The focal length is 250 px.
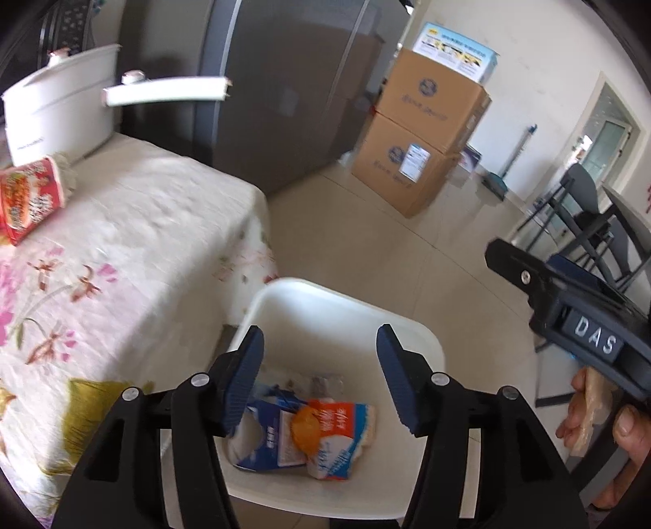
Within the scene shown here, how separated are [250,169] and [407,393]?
57.8 cm

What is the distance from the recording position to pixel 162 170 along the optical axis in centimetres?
25.1

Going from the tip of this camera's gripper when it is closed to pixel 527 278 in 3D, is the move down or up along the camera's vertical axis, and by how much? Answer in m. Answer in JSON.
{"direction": "up", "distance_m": 0.030}

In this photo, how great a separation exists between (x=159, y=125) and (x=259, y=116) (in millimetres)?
254

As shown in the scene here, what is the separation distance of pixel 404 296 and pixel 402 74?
30.72 inches

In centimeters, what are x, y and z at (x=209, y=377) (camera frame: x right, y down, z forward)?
(-3.7, 3.6, 7.2)

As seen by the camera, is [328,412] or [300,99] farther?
[300,99]

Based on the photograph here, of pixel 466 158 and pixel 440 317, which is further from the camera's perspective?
pixel 466 158

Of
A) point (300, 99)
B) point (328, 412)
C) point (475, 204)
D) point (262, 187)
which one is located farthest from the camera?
point (475, 204)

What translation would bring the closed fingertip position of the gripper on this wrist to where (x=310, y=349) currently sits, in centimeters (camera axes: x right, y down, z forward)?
(-1.5, 8.4, 22.8)

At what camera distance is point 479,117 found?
0.692 m

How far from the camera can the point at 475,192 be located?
1.547 metres

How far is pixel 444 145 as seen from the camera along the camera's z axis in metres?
0.710

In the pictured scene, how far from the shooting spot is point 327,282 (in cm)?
62.5

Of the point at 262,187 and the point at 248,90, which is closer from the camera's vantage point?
the point at 248,90

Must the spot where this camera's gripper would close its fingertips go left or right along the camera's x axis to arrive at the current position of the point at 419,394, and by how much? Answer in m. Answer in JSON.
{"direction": "right", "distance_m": 0.033}

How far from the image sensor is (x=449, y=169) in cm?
87.1

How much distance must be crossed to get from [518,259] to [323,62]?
63.7cm

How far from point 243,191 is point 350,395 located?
370 mm

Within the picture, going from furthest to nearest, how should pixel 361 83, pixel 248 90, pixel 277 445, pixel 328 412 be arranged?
1. pixel 361 83
2. pixel 248 90
3. pixel 328 412
4. pixel 277 445

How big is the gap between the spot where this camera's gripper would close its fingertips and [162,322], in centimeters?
13.3

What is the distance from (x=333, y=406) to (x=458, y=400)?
0.313 meters

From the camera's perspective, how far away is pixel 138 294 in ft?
0.507

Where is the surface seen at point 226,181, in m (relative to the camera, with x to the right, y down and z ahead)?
(-0.109, -0.102, 0.266)

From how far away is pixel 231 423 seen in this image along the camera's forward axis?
0.063 m

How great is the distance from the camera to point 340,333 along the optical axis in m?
0.314

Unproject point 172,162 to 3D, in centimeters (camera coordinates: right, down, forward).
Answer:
(-19.3, -13.8, 26.5)
